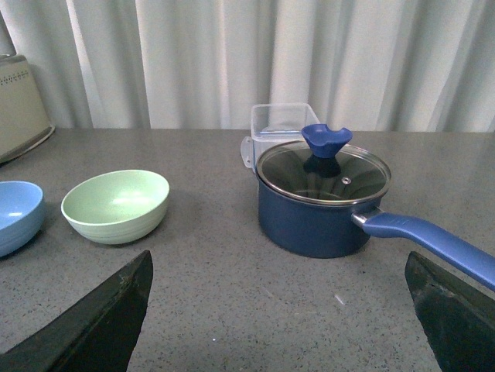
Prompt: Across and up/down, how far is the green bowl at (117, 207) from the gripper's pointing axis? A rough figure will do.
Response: left by 20 centimeters; down by 18 centimeters

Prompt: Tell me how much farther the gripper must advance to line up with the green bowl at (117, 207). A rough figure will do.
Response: 31 centimeters

